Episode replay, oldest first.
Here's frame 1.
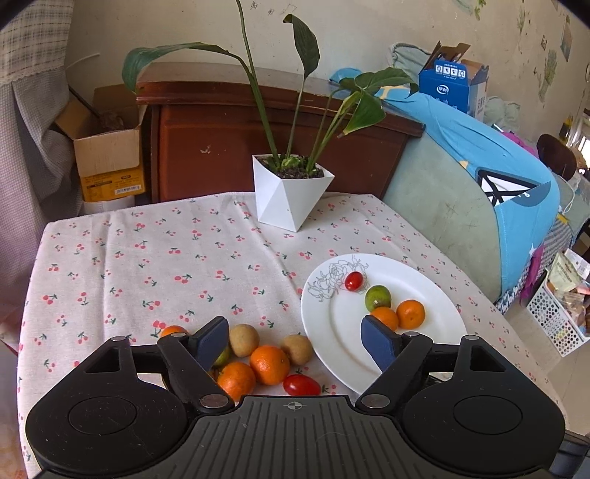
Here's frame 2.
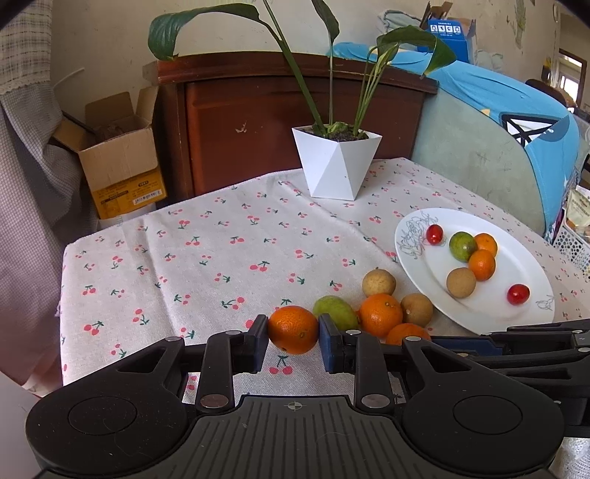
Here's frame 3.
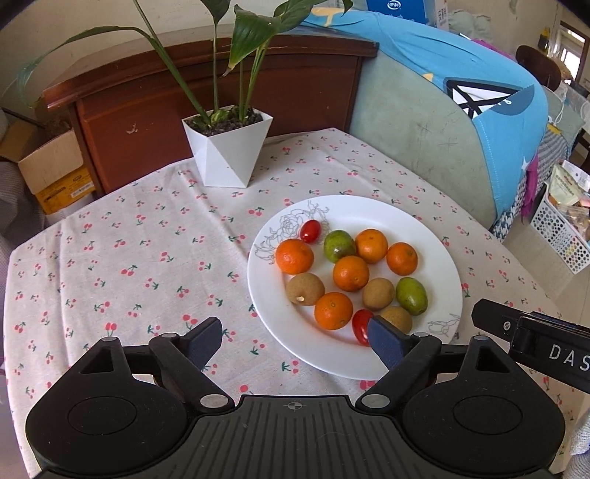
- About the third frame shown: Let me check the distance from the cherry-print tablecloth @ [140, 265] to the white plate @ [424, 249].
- About 293 mm.
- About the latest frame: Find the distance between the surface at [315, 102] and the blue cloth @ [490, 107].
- Around 279 mm.
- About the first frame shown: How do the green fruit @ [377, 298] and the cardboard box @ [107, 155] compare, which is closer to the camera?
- Looks like the green fruit.
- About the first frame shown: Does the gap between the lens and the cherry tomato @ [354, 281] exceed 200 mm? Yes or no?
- yes
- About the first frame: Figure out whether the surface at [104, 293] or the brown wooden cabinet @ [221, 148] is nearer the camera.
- I'd say the surface at [104, 293].
